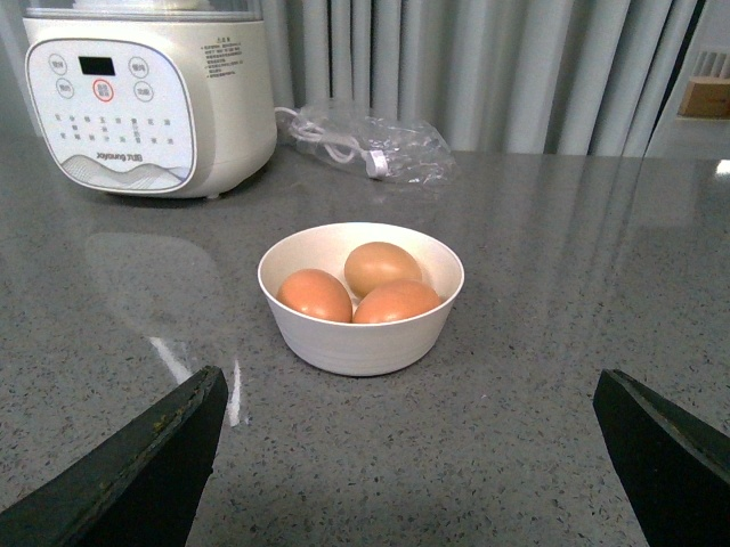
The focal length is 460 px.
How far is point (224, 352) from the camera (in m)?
0.270
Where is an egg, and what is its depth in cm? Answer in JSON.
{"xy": [310, 291], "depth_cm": 25.3}
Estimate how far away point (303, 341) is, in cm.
24.2
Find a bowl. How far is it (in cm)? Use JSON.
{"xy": [340, 348], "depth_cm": 23.3}
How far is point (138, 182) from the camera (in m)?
0.432
